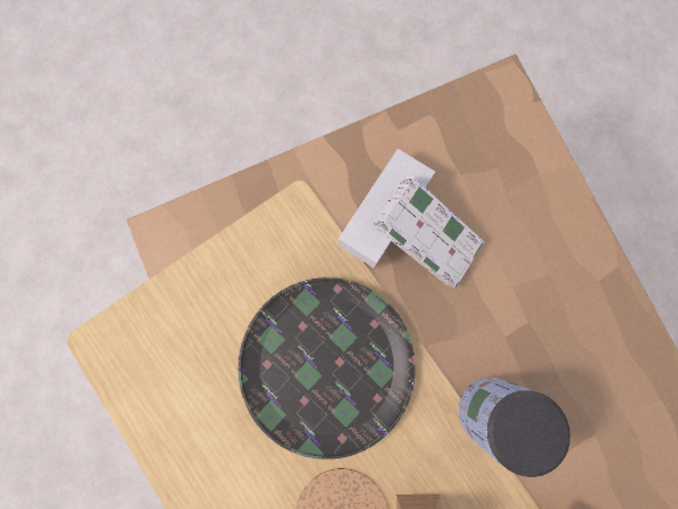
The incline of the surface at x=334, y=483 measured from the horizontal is 0 degrees.
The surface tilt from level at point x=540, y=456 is 0 degrees.
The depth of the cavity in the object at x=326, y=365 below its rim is 0.011 m.
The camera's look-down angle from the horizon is 81 degrees.
